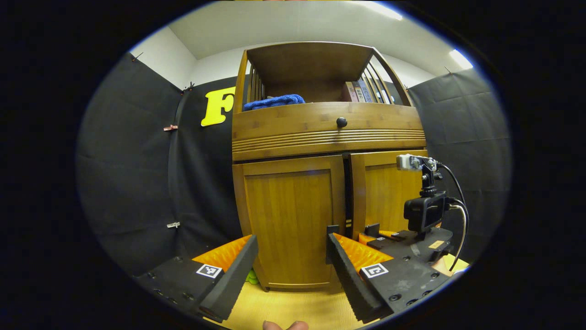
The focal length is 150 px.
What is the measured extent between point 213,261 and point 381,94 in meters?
0.788

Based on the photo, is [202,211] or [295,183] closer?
[295,183]

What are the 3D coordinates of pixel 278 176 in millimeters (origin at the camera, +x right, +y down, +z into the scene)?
(-34, 26, 356)

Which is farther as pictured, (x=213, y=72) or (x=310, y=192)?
(x=213, y=72)

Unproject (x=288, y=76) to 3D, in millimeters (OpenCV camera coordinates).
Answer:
(-20, -595, 696)

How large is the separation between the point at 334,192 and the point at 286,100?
1.083ft

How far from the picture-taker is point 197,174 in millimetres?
794

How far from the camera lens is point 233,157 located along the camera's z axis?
1.179 feet

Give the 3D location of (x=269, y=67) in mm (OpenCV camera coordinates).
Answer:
(-118, -588, 587)

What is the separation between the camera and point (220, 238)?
0.809 m

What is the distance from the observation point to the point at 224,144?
80.6 centimetres

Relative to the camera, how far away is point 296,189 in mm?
353

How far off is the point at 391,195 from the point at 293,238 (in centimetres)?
29.9

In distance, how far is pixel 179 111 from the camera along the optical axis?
78.4cm

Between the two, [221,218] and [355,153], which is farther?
[221,218]

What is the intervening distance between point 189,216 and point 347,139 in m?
1.049

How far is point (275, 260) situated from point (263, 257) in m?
0.037

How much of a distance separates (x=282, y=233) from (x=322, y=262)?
0.555ft

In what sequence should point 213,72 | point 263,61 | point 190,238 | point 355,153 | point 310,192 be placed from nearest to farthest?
point 355,153
point 310,192
point 263,61
point 190,238
point 213,72

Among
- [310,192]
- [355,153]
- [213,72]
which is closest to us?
[355,153]

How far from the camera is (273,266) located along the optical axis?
35.7 cm

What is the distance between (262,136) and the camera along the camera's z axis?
360 mm

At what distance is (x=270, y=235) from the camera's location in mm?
357
